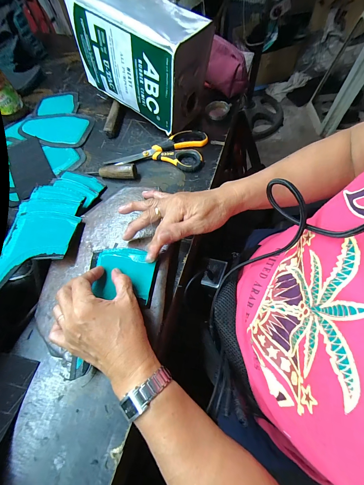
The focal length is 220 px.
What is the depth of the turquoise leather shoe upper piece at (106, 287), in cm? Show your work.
Edge pixels: (96, 265), (153, 276)
Physical span parallel to the image plane ≈ 8.1 cm
Span in the image = √((153 - 96)² + (276 - 265)²) = 58 px
Distance from the camera = focal length · physical span / span in the image = 220 · 8.1 / 58 = 30.7 cm
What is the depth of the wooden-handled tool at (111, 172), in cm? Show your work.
Edge pixels: (86, 173), (137, 172)
Physical span parallel to the image plane ≈ 9.4 cm
Span in the image = √((137 - 86)² + (173 - 172)²) = 51 px
Distance from the camera = focal length · physical span / span in the image = 220 · 9.4 / 51 = 40.5 cm
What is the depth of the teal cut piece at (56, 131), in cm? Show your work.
Edge pixels: (19, 130), (91, 130)
Physical span parallel to the image plane ≈ 16.1 cm
Span in the image = 91 - 19 = 72 px
Distance from the camera = focal length · physical span / span in the image = 220 · 16.1 / 72 = 49.2 cm
